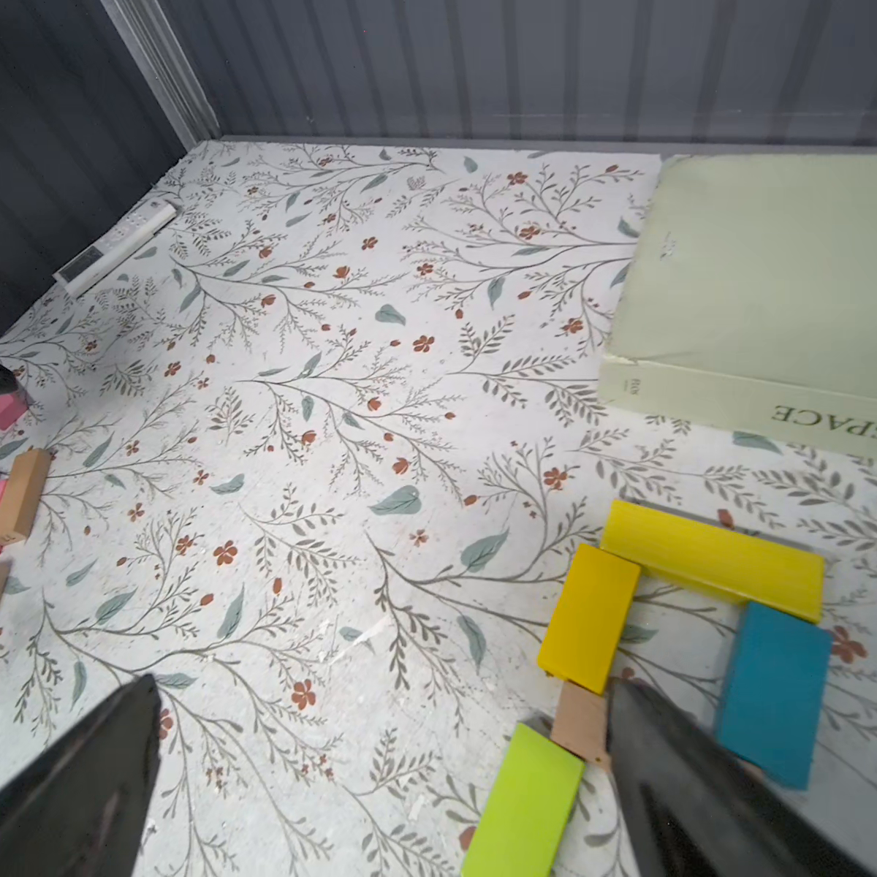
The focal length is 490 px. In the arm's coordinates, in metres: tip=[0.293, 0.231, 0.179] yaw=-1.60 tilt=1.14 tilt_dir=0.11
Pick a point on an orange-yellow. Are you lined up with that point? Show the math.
Orange-yellow: at (591, 615)
Going straight down, the gripper lands at: (489, 783)
Gap right in the image ≈ 0.057 m
Gap up in the image ≈ 0.061 m
Image right, in the arm's axes = (cos(yaw), sin(yaw)) = (cos(-1.60), sin(-1.60)) = (-0.029, -1.000)
Image up, in the arm's axes = (-sin(yaw), cos(yaw)) = (1.000, -0.029)
Move = gap right × image right + gap up × image up = 0.057 × (-0.029, -1.000) + 0.061 × (1.000, -0.029) = (0.059, -0.059) m
Goal = tip + move = (0.293, 0.231) + (0.059, -0.059) = (0.352, 0.172) m
Length of the move = √(0.059² + (-0.059)²) = 0.083 m
Lined up (within 0.02 m)? 0.083 ≥ 0.02, so no
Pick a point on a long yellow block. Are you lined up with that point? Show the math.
Long yellow block: at (710, 559)
Going straight down, the gripper lands at: (489, 783)
Gap right in the image ≈ 0.116 m
Gap up in the image ≈ 0.081 m
Image right, in the arm's axes = (cos(yaw), sin(yaw)) = (cos(-1.60), sin(-1.60)) = (-0.029, -1.000)
Image up, in the arm's axes = (-sin(yaw), cos(yaw)) = (1.000, -0.029)
Move = gap right × image right + gap up × image up = 0.116 × (-0.029, -1.000) + 0.081 × (1.000, -0.029) = (0.078, -0.118) m
Goal = tip + move = (0.293, 0.231) + (0.078, -0.118) = (0.371, 0.113) m
Length of the move = √(0.078² + (-0.118)²) = 0.141 m
Lined up (within 0.02 m)? 0.141 ≥ 0.02, so no
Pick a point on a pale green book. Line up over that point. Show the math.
Pale green book: at (848, 302)
Going straight down, the gripper lands at: (489, 783)
Gap right in the image ≈ 0.211 m
Gap up in the image ≈ 0.188 m
Image right, in the arm's axes = (cos(yaw), sin(yaw)) = (cos(-1.60), sin(-1.60)) = (-0.029, -1.000)
Image up, in the arm's axes = (-sin(yaw), cos(yaw)) = (1.000, -0.029)
Move = gap right × image right + gap up × image up = 0.211 × (-0.029, -1.000) + 0.188 × (1.000, -0.029) = (0.182, -0.216) m
Goal = tip + move = (0.293, 0.231) + (0.182, -0.216) = (0.475, 0.015) m
Length of the move = √(0.182² + (-0.216)²) = 0.282 m
Lined up before the move (within 0.02 m)? 0.282 ≥ 0.02, so no
